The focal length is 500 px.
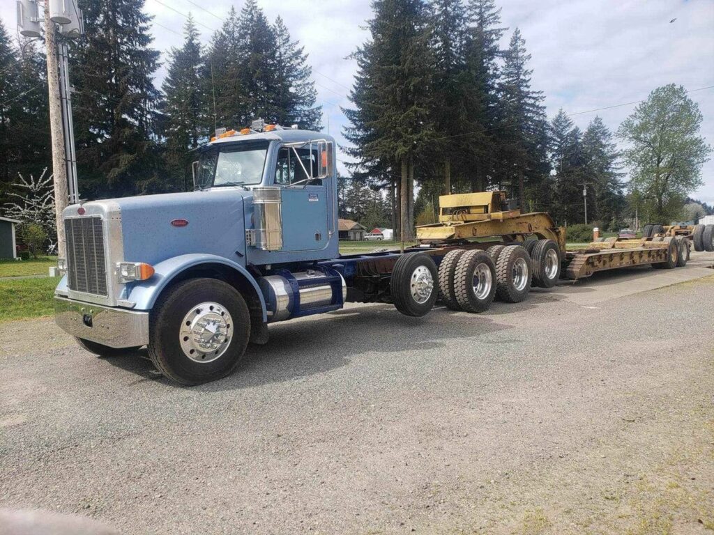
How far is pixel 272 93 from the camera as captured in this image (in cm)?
4109

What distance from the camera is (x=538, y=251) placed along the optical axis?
11.3 meters

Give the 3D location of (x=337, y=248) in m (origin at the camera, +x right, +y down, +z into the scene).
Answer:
(-0.29, -0.28, 7.22)

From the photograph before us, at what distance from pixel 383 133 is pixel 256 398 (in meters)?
35.2

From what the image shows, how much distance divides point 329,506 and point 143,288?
9.87 ft

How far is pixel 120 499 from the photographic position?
9.44ft

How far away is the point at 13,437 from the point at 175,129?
128 ft

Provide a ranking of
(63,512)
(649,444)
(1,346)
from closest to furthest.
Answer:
(63,512)
(649,444)
(1,346)

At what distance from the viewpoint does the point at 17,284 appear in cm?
1167

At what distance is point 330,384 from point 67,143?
1063 cm

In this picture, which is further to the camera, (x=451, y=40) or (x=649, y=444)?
(x=451, y=40)

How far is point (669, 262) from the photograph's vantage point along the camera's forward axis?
15.3 meters

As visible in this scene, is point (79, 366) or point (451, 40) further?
point (451, 40)

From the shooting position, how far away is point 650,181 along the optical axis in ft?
176

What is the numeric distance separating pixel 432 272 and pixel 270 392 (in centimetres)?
412

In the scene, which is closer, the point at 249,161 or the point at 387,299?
the point at 249,161

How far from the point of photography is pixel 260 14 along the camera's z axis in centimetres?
4219

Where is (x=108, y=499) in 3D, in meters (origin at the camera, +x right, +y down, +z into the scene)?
(-1.43, 1.33, 2.89)

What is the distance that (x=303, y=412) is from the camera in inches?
165

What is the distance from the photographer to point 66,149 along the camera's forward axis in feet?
39.6

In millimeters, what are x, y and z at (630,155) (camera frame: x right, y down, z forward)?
(30098, -12307, 55312)

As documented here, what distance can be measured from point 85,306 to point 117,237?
87 cm

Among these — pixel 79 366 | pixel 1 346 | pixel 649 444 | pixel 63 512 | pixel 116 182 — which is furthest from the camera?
pixel 116 182
